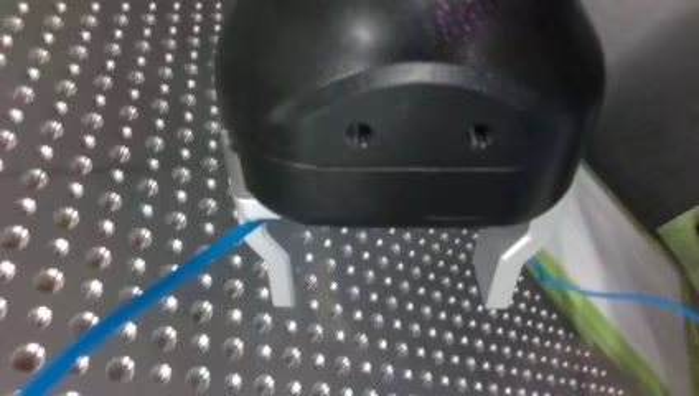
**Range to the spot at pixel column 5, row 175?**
189 mm

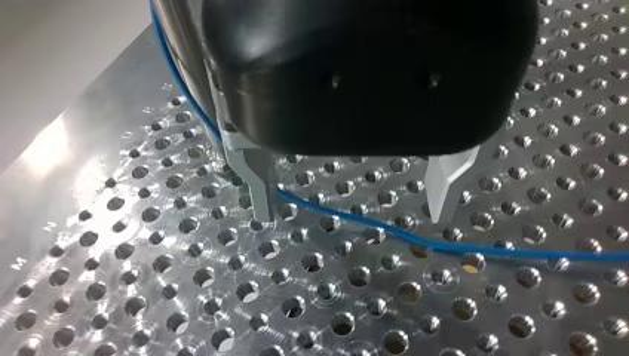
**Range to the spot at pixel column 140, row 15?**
319 mm

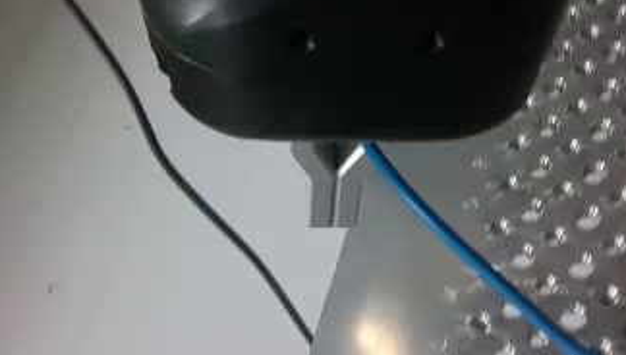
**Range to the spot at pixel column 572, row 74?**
260 mm

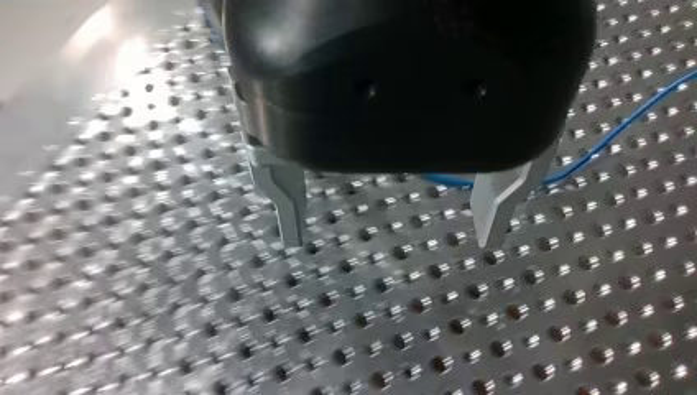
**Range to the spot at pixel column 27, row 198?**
273 mm

